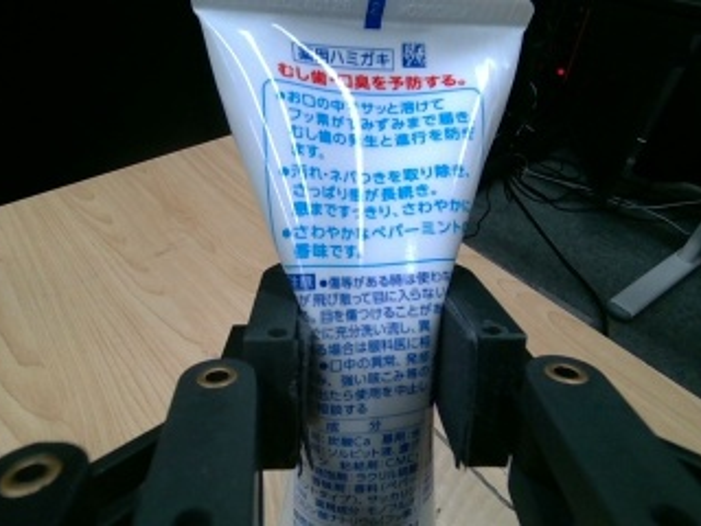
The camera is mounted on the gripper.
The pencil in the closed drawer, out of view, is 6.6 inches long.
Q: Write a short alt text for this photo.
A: Gripper holding a toothpaste tube above a desk
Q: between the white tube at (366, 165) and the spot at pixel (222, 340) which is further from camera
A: The spot at pixel (222, 340).
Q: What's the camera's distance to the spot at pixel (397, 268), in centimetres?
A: 8 centimetres.
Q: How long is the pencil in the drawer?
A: The pencil in the drawer is 6.6 inches long.
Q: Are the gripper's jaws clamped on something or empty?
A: Clamped on something
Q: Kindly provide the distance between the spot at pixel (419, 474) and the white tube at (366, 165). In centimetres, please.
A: 6 centimetres.
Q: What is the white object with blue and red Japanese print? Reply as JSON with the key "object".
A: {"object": "toothpaste tube"}
